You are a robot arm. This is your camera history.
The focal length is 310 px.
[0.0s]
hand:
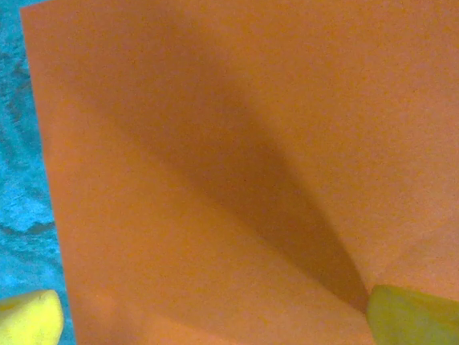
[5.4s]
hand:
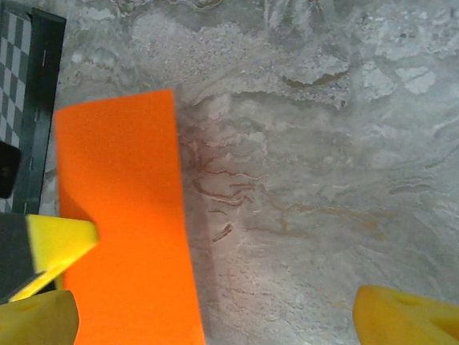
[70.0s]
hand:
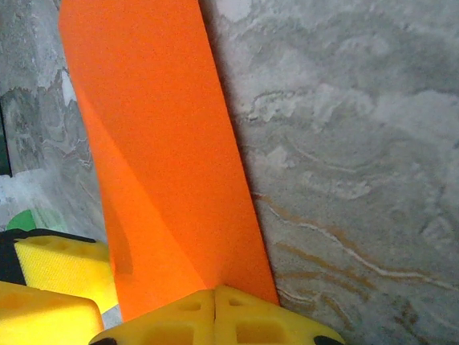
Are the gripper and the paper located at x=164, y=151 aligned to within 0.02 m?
No.
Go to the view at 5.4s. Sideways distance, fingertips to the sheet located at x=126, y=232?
0.056 m left, approximately.
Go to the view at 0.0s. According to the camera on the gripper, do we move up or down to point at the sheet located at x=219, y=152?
Should be up.
